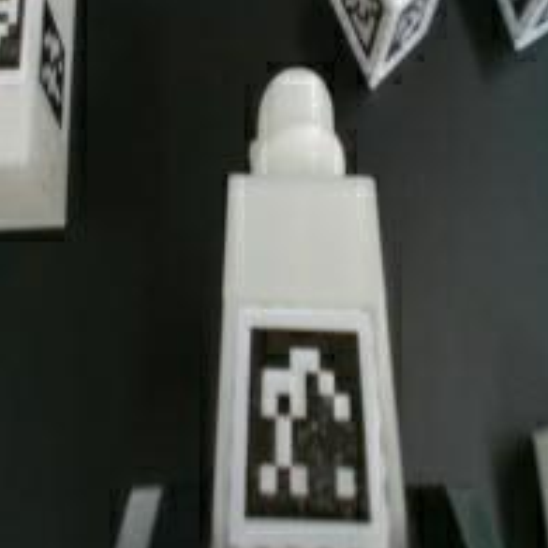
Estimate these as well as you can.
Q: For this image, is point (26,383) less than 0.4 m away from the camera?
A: yes
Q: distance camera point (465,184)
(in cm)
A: roughly 18.9 cm
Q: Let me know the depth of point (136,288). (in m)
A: roughly 0.168 m
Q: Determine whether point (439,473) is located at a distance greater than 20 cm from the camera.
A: no
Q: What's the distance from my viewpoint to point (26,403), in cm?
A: roughly 15.8 cm
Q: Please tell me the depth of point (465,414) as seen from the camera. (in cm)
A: roughly 17.3 cm
